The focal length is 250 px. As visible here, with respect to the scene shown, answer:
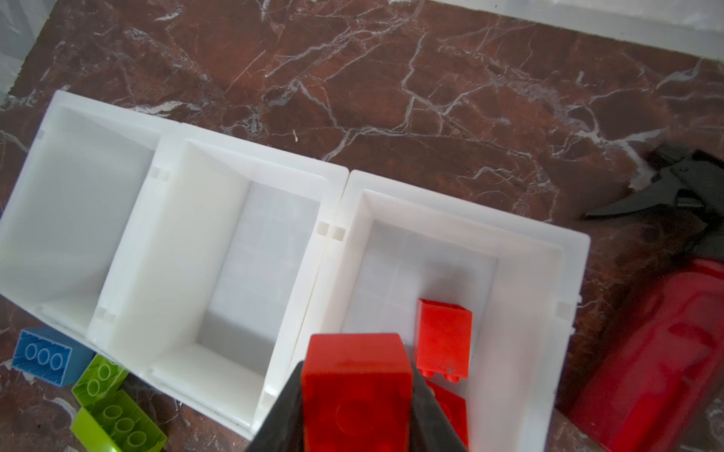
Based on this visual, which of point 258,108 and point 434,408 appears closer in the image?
point 434,408

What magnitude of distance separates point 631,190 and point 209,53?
0.398m

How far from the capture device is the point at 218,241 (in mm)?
219

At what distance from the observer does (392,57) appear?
0.236 m

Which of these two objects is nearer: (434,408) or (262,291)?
(434,408)

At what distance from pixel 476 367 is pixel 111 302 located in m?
0.241

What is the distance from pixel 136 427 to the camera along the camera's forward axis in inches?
8.41

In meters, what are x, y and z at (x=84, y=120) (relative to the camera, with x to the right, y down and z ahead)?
(-0.219, -0.082, 0.208)

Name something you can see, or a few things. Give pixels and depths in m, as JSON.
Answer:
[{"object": "red lego", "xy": [356, 387], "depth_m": 0.069}]

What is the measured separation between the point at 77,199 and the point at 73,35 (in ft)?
0.830

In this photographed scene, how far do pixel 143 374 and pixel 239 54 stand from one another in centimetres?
28.3

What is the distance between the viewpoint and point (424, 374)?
16.6 centimetres

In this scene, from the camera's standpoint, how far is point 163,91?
0.915 ft

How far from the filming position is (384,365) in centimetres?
7.1

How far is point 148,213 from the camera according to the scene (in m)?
0.163

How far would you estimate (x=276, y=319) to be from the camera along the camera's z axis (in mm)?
216

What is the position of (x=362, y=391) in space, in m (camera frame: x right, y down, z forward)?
(0.003, 0.042, 0.070)

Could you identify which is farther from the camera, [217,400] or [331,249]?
[217,400]
